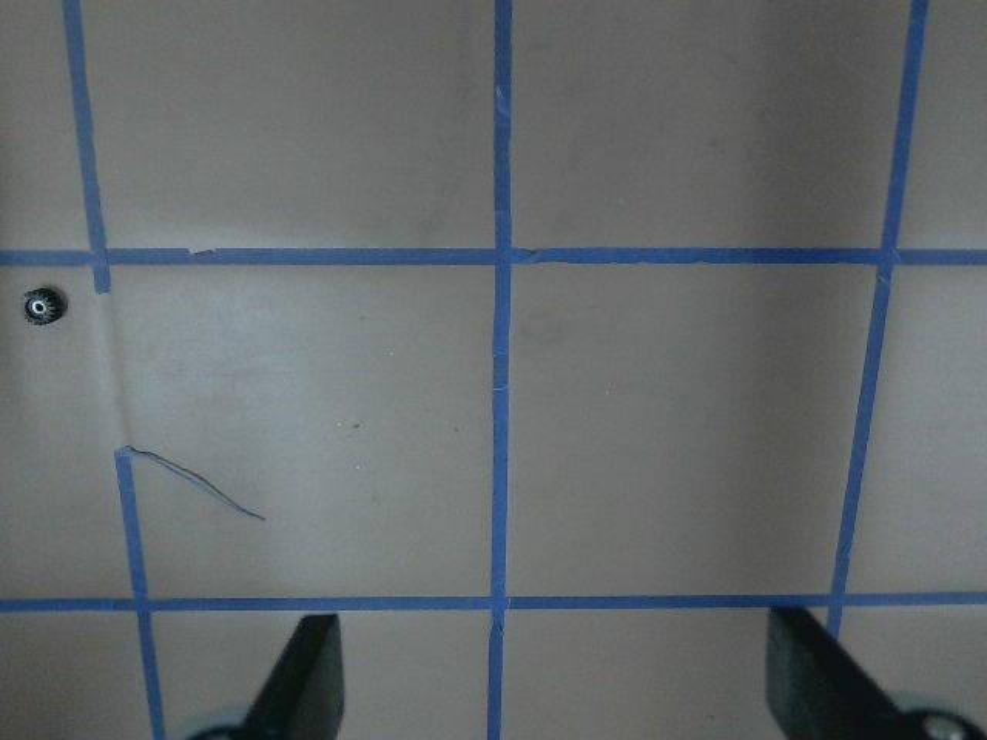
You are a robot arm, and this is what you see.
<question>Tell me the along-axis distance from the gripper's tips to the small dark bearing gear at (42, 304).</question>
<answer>28.0 cm</answer>
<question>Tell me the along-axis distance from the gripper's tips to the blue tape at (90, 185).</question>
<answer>27.8 cm</answer>
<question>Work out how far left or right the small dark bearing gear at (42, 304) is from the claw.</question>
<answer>left: 29.1 cm</answer>
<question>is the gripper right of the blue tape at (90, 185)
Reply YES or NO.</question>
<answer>YES</answer>
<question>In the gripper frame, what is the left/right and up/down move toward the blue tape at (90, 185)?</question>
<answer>left: 25.6 cm; up: 14.0 cm</answer>
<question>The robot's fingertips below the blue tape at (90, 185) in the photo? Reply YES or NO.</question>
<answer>YES</answer>
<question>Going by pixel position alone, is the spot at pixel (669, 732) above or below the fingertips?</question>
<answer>below</answer>
